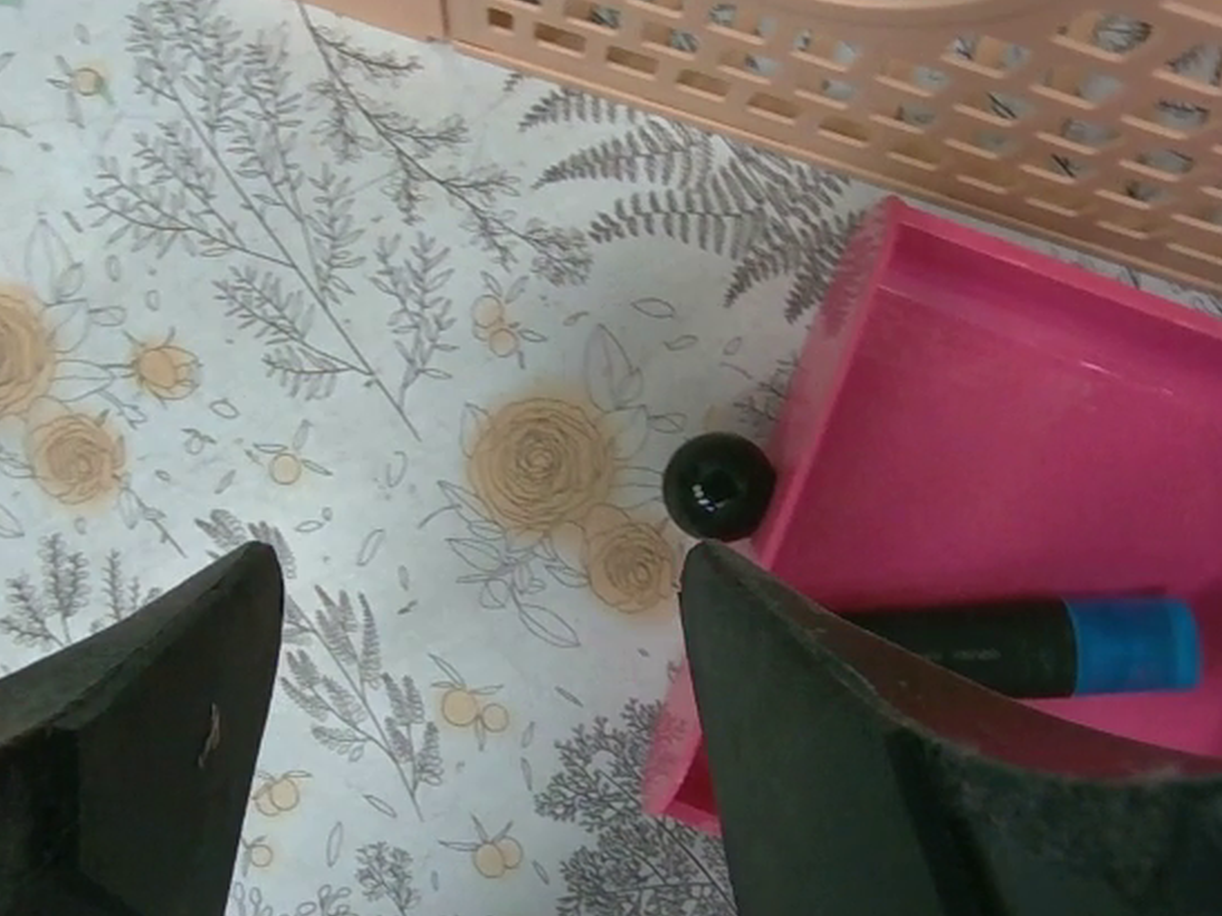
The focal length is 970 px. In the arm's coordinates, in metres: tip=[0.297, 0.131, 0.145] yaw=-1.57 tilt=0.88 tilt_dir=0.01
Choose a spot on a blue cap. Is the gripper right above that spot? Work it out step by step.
Blue cap: at (1135, 633)
Spot straight below the gripper: (493, 508)
Offset right in the image ≈ 0.174 m
Offset up in the image ≈ -0.033 m
Image right, in the arm's axes = (cos(yaw), sin(yaw)) = (cos(-1.57), sin(-1.57)) = (0.001, -1.000)
Image up, in the arm's axes = (-sin(yaw), cos(yaw)) = (1.000, 0.001)
Move = offset right × image right + offset up × image up = 0.174 × (0.001, -1.000) + (-0.033) × (1.000, 0.001) = (-0.033, -0.174) m
Goal = tip + move = (0.297, 0.131) + (-0.033, -0.174) = (0.264, -0.043) m
Length of the move = √((-0.033)² + (-0.174)²) = 0.177 m
Lined up (within 0.02 m)? 0.177 ≥ 0.02, so no
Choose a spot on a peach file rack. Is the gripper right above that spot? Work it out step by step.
Peach file rack: at (1118, 70)
Spot straight below the gripper: (493, 508)
Offset right in the image ≈ 0.124 m
Offset up in the image ≈ 0.091 m
Image right, in the arm's axes = (cos(yaw), sin(yaw)) = (cos(-1.57), sin(-1.57)) = (0.001, -1.000)
Image up, in the arm's axes = (-sin(yaw), cos(yaw)) = (1.000, 0.001)
Move = offset right × image right + offset up × image up = 0.124 × (0.001, -1.000) + 0.091 × (1.000, 0.001) = (0.091, -0.124) m
Goal = tip + move = (0.297, 0.131) + (0.091, -0.124) = (0.388, 0.007) m
Length of the move = √(0.091² + (-0.124)²) = 0.154 m
Lined up (within 0.02 m)? 0.154 ≥ 0.02, so no
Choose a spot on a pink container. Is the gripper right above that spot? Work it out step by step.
Pink container: at (1051, 439)
Spot straight below the gripper: (493, 508)
Offset right in the image ≈ 0.162 m
Offset up in the image ≈ 0.020 m
Image right, in the arm's axes = (cos(yaw), sin(yaw)) = (cos(-1.57), sin(-1.57)) = (0.001, -1.000)
Image up, in the arm's axes = (-sin(yaw), cos(yaw)) = (1.000, 0.001)
Move = offset right × image right + offset up × image up = 0.162 × (0.001, -1.000) + 0.020 × (1.000, 0.001) = (0.020, -0.162) m
Goal = tip + move = (0.297, 0.131) + (0.020, -0.162) = (0.317, -0.031) m
Length of the move = √(0.020² + (-0.162)²) = 0.163 m
Lined up (within 0.02 m)? 0.163 ≥ 0.02, so no
